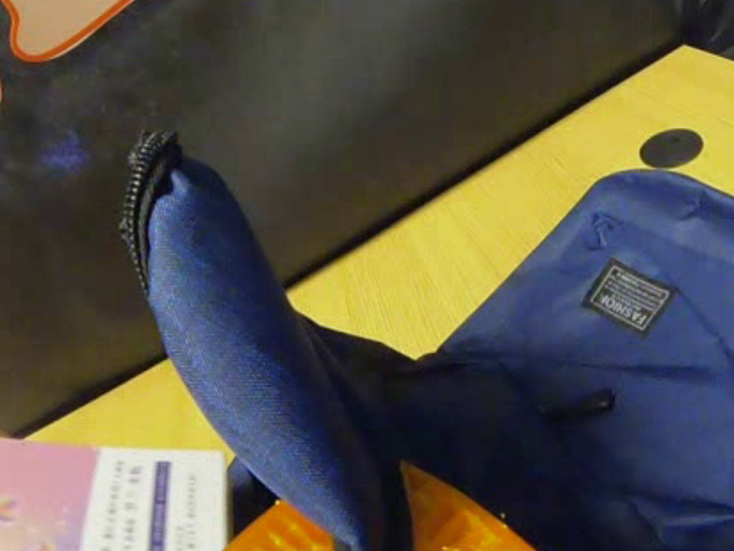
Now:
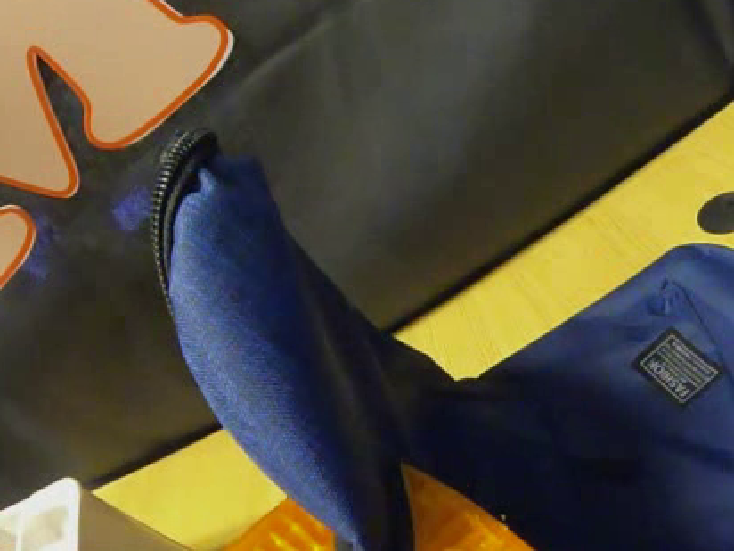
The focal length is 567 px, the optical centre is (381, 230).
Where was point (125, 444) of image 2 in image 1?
[49, 390]
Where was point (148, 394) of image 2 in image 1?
[73, 333]
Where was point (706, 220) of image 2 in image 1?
[648, 155]
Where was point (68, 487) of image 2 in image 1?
out of view
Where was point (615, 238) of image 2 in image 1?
[557, 173]
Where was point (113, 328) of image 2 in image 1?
[31, 260]
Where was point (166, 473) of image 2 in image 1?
[90, 417]
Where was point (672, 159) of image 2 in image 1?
[615, 98]
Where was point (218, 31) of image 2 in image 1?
out of view
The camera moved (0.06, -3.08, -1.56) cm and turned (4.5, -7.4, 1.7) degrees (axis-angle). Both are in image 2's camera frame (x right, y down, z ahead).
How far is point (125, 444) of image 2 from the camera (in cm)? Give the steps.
Match in image 1: (49, 390)
Lens distortion: too large to triangulate
Depth by eye ≈ 55.3 cm
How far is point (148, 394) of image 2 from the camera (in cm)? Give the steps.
Match in image 1: (73, 333)
Lens distortion: too large to triangulate
Depth by eye ≈ 52.0 cm
